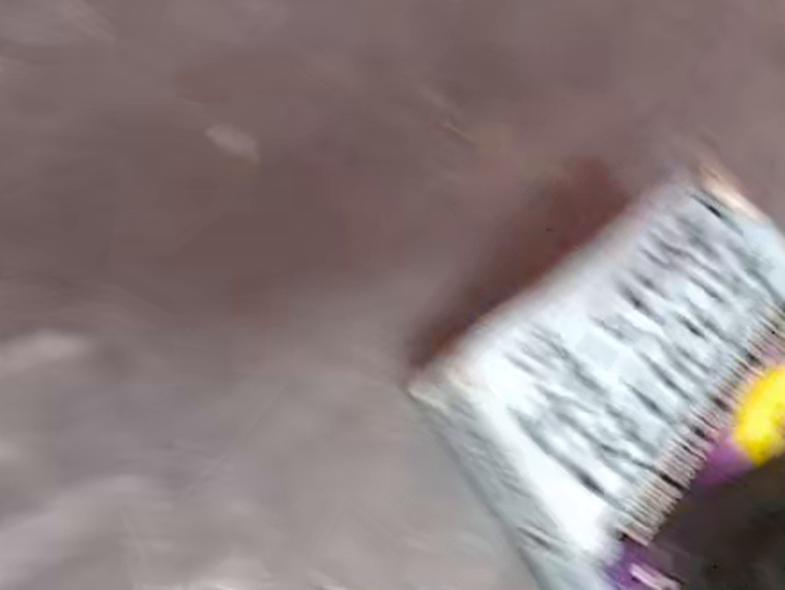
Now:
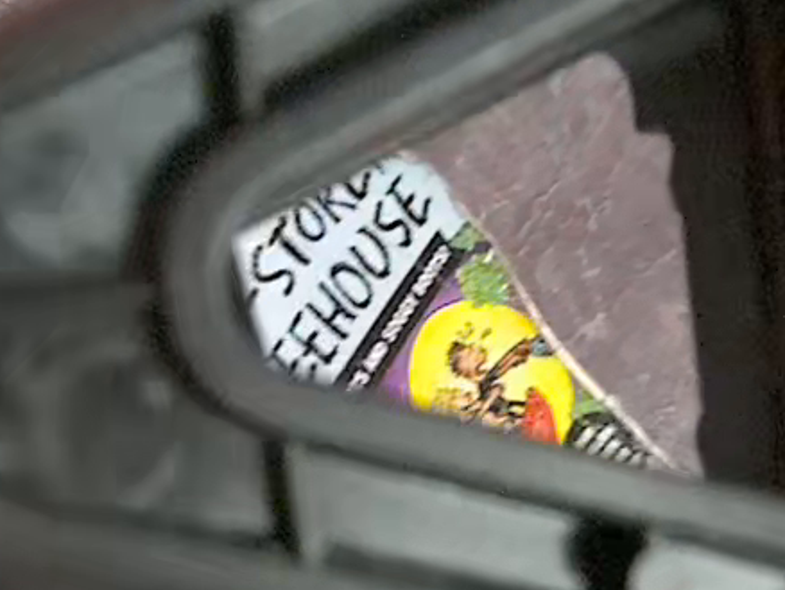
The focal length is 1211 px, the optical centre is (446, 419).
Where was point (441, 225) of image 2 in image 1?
[783, 290]
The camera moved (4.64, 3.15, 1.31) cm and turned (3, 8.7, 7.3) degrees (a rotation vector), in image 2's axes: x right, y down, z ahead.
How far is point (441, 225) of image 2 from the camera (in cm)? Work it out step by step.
Same point in image 1: (783, 290)
Lens distortion: small, but non-square pixels can throw off triangulation
Depth by eye ≈ 39.9 cm
